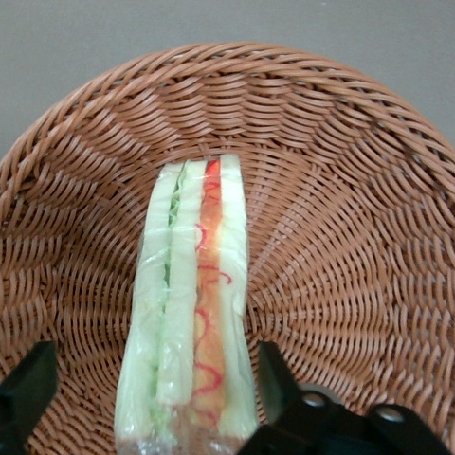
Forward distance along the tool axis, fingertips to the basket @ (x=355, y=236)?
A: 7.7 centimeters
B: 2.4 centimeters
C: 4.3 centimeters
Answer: A: 7.7 centimeters
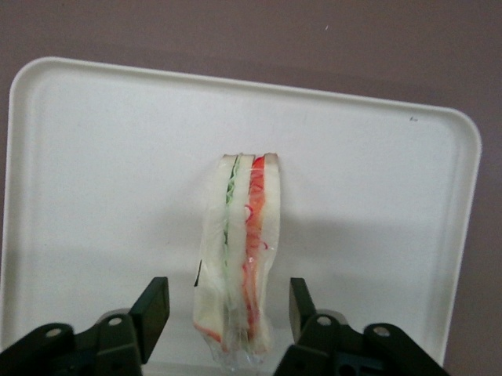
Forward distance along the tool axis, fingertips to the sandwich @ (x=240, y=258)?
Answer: 2.4 centimeters
